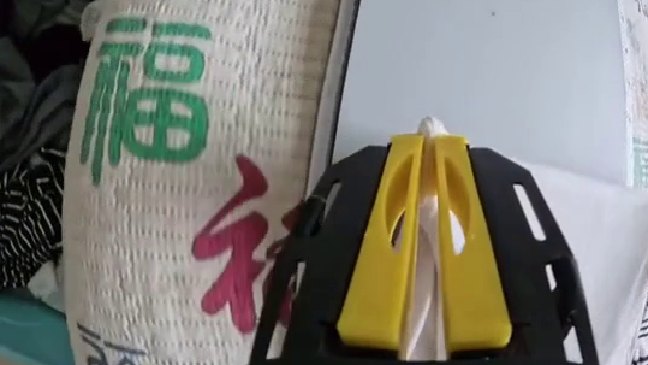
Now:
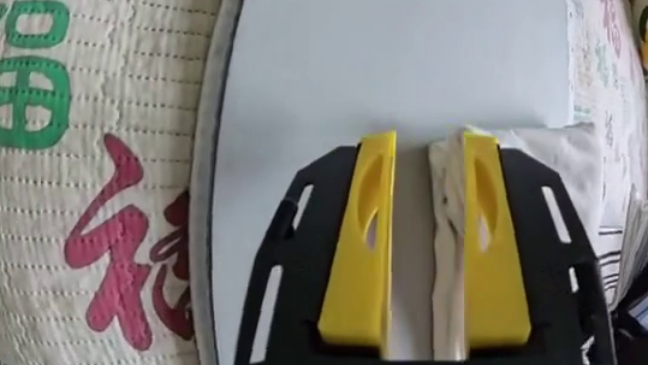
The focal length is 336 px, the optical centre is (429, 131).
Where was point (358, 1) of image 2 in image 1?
[439, 52]
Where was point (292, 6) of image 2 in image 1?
[388, 58]
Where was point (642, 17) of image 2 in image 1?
out of view
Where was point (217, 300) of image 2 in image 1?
hidden
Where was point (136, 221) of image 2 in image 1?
[258, 225]
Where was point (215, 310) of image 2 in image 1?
hidden
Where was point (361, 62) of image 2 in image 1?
[442, 102]
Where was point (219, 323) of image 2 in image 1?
hidden
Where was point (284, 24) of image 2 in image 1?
[382, 72]
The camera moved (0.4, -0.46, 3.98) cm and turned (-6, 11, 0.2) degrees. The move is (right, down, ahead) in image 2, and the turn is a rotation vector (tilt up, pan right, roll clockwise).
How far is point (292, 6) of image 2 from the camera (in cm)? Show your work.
Same point in image 1: (388, 58)
Lens distortion: too large to triangulate
Depth by eye ≈ 15.9 cm
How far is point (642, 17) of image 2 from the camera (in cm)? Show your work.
Same point in image 1: out of view, so can't triangulate
Depth by eye ≈ 96.8 cm
